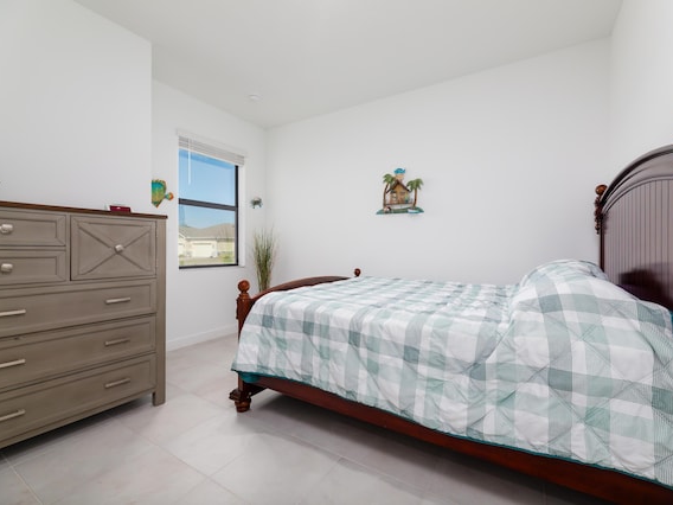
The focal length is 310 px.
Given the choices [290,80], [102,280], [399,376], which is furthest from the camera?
[290,80]

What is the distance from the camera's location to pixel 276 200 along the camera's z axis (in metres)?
4.34

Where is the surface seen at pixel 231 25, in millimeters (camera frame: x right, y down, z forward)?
(-785, -1711, 2389)

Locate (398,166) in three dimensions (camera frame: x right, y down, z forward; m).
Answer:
(0.69, -0.94, 3.41)

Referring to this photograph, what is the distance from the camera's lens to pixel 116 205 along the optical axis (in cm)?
242

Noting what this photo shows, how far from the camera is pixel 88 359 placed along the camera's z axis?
1.88 meters

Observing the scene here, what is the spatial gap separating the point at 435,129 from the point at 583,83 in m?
1.23

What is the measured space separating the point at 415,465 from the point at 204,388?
1671mm

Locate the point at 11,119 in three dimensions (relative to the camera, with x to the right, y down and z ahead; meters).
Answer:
(-2.01, -0.83, 2.02)

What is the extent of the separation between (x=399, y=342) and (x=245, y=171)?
338 centimetres

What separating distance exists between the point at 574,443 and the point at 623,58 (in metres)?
2.51

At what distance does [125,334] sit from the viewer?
6.69 ft

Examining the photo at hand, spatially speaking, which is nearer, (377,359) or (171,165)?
(377,359)

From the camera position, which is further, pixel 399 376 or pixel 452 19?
pixel 452 19

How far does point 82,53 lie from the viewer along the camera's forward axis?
2.29 meters

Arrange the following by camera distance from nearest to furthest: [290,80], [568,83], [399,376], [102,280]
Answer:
1. [399,376]
2. [102,280]
3. [568,83]
4. [290,80]

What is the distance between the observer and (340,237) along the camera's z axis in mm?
3835

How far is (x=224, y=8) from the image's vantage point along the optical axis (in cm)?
222

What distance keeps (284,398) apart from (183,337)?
68.1 inches

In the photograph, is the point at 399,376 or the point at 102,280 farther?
the point at 102,280

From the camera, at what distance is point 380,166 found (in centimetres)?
353

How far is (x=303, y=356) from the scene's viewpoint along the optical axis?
1.78 meters

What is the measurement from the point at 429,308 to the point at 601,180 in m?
2.00
